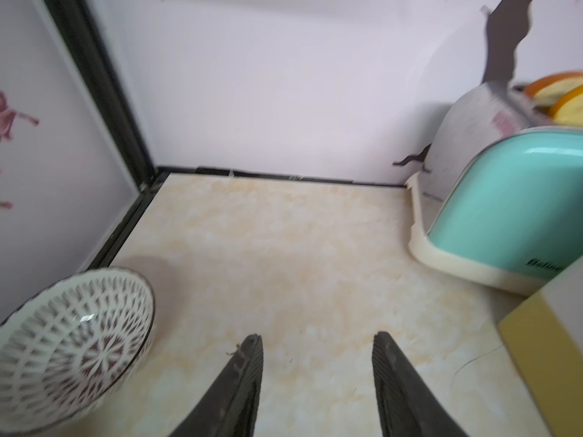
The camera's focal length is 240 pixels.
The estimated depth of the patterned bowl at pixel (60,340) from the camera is 9.5in.
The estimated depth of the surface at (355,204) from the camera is 15.5in.
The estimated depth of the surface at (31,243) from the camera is 11.9in.
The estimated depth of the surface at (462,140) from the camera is 9.9in.
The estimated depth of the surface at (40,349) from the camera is 9.1in.
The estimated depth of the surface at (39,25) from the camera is 11.5in.
